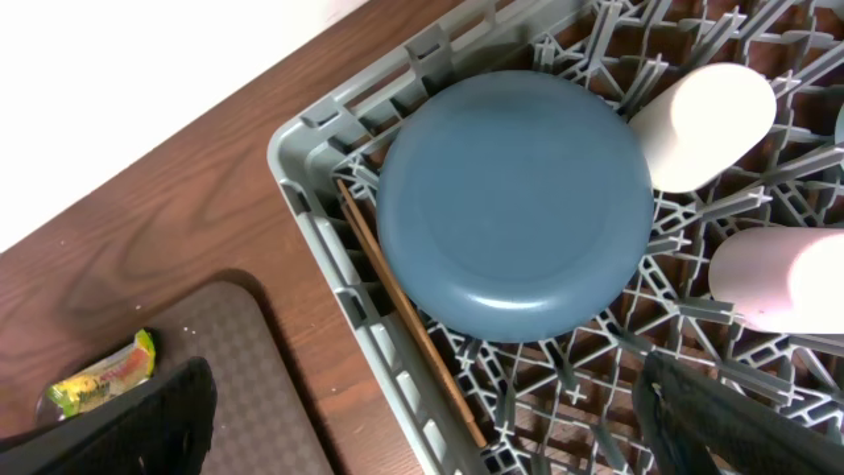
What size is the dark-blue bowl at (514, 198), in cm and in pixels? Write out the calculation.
Physical size ≈ 18.0 cm
Edge pixels: (377, 206), (653, 206)
Size in pixels = 653 - 377 = 276 px
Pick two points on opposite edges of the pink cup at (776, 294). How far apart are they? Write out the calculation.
Physical size ≈ 6.7 cm
Edge pixels: (776, 227), (776, 331)
Size in pixels = 331 - 227 = 104 px
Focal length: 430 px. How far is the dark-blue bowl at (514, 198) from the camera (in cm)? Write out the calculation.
Depth = focal length · physical size / size in pixels = 430 · 18.0 / 276 = 28.0 cm
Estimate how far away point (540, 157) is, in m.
0.270
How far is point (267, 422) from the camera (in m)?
0.411
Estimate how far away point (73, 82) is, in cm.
35.7
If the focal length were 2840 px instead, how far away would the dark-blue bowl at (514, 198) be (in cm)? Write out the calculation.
Depth = focal length · physical size / size in pixels = 2840 · 18.0 / 276 = 185.2 cm
